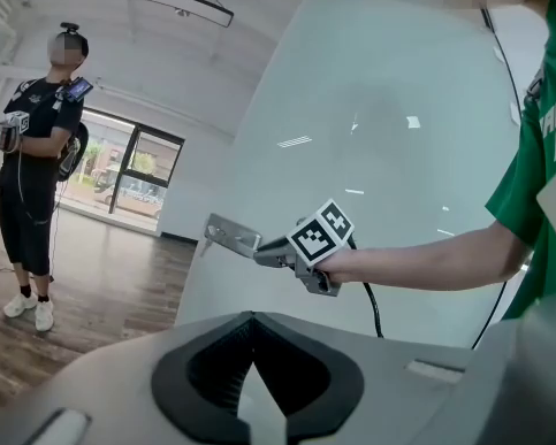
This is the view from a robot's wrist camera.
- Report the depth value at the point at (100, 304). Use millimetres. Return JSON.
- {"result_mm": 866}
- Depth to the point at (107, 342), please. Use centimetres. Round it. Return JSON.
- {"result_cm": 66}
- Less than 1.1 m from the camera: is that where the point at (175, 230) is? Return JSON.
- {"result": false}
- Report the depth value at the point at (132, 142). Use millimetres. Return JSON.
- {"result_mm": 2267}
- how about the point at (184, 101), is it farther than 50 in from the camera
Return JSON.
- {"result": true}
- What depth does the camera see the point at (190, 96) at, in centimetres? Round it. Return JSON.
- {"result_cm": 230}
